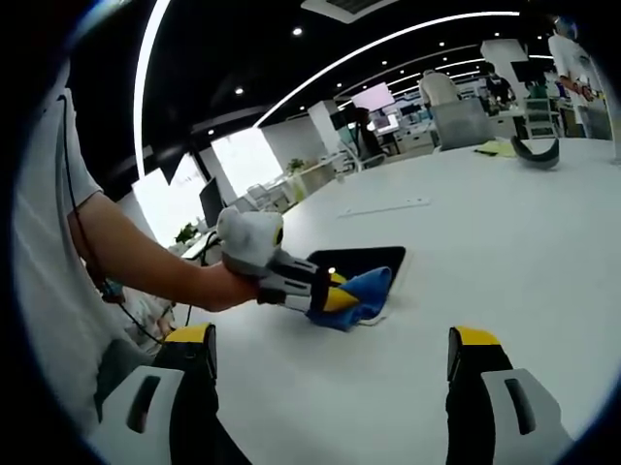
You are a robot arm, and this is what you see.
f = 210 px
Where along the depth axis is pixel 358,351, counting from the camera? About 20.3 cm
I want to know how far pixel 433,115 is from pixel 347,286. About 156.7 cm
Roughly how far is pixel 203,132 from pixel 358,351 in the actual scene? About 499.0 cm
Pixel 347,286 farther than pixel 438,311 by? About 5.9 cm
